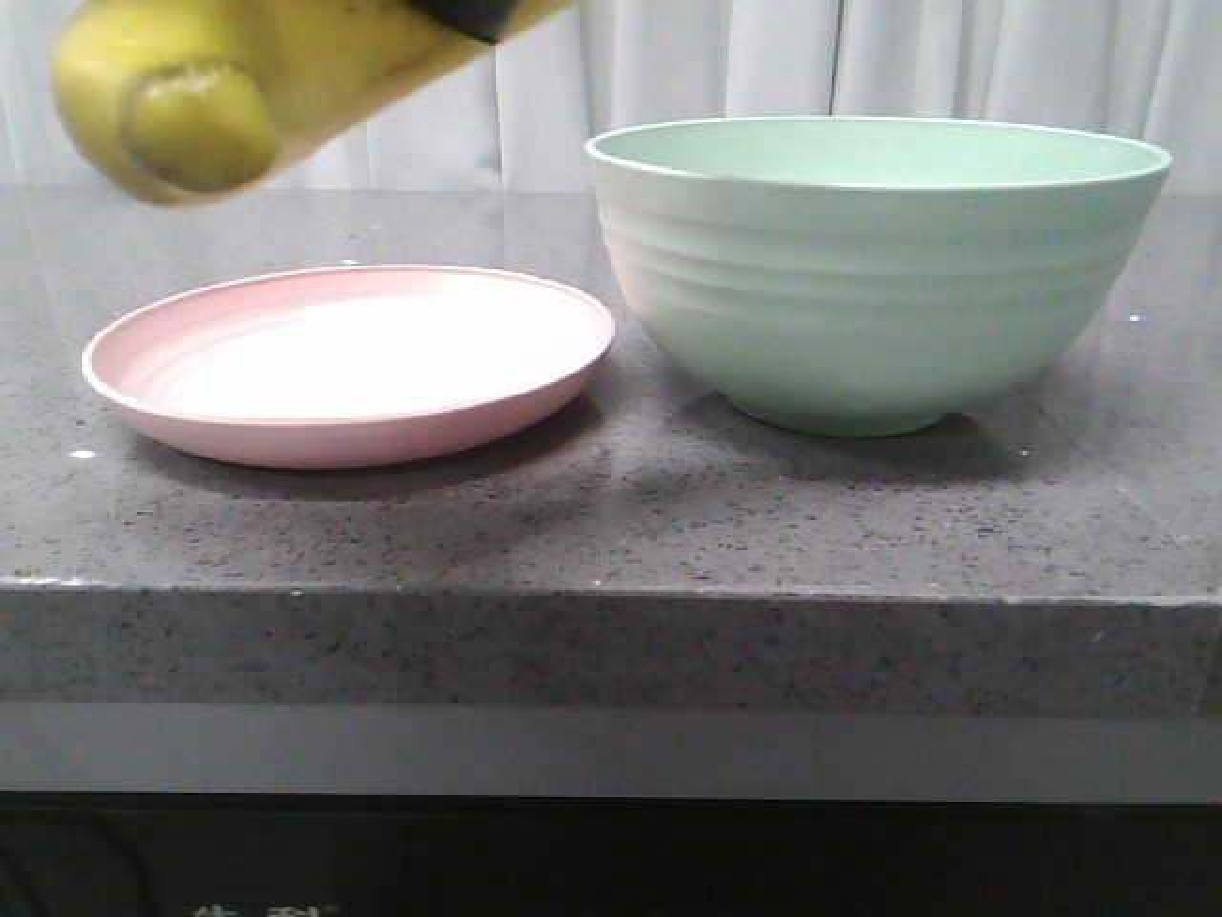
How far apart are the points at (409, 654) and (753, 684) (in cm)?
9.6
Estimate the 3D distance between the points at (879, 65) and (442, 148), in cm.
38.0
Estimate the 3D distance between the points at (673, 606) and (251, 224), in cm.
74.6
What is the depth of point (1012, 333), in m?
0.282
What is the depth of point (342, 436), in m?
0.282
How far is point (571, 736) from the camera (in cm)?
29.4
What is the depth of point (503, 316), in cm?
44.6
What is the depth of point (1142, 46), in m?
0.815
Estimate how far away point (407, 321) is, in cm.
45.2
